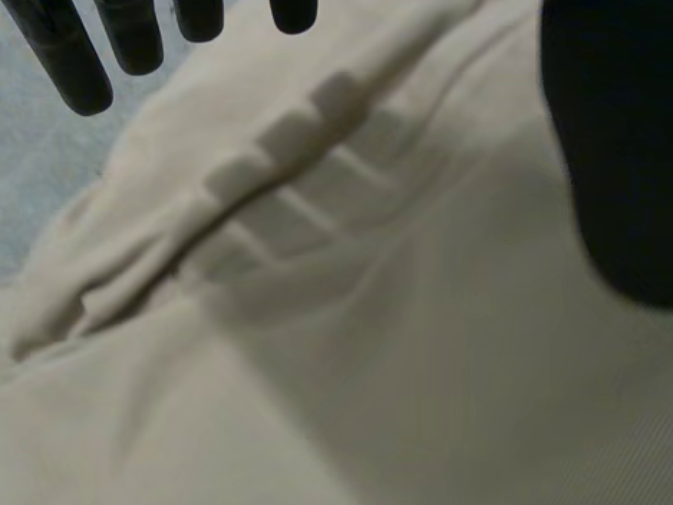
- What's the distance from my viewpoint to point column 129, row 101? No need to be exact. Spell it out.
- forty-eight centimetres
- Depth reading at point column 45, row 177? No need to be exact. Spell it out.
- forty-six centimetres
- Distance from point column 129, row 101 to point column 171, row 49? No need to be exact. Spell it out.
- six centimetres
- From this vantage point, how far off is point column 171, row 49? No need to be exact. Spell it out.
- forty-nine centimetres
